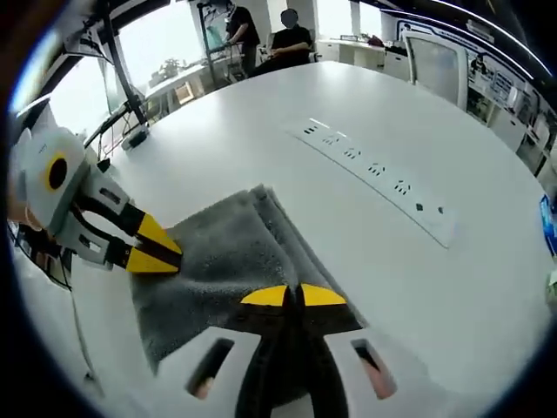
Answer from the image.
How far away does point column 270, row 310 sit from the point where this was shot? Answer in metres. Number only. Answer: 0.076
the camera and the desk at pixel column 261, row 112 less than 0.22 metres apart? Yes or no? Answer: No
